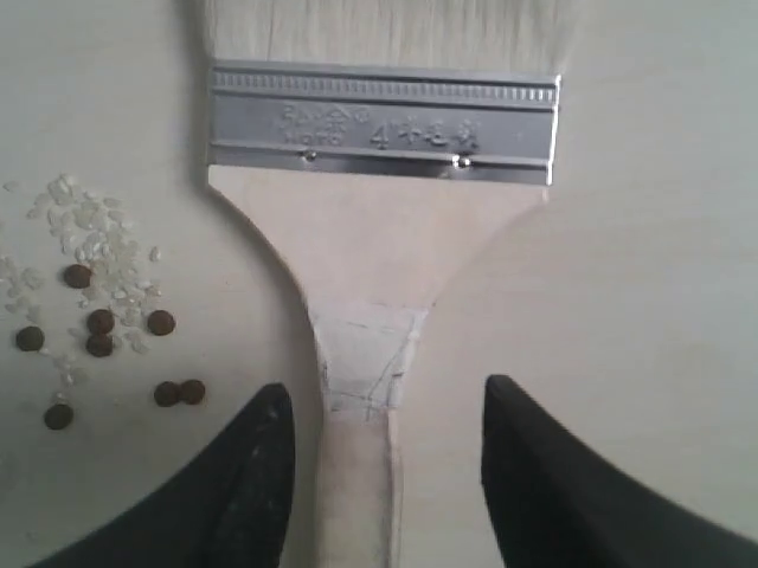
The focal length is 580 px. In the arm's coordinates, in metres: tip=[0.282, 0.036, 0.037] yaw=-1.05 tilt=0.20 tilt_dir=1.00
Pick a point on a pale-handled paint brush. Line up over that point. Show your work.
Pale-handled paint brush: pixel (372, 245)
Where the gripper would land: (394, 356)
Gap right in the picture ≈ -0.007 m
Gap up in the picture ≈ 0.030 m
Picture right, in the arm's axes = (cos(yaw), sin(yaw)) = (cos(-1.05), sin(-1.05)) = (0.498, -0.867)
Picture up, in the arm's axes = (-sin(yaw), cos(yaw)) = (0.867, 0.498)
Move = gap right × picture right + gap up × picture up = -0.007 × (0.498, -0.867) + 0.030 × (0.867, 0.498) = (0.023, 0.021) m
Target = tip + move = (0.282, 0.036) + (0.023, 0.021) = (0.305, 0.057) m
Distance to move = √(0.023² + 0.021²) = 0.031 m
Lined up before the move (within 0.02 m)? 0.031 ≥ 0.02, so no
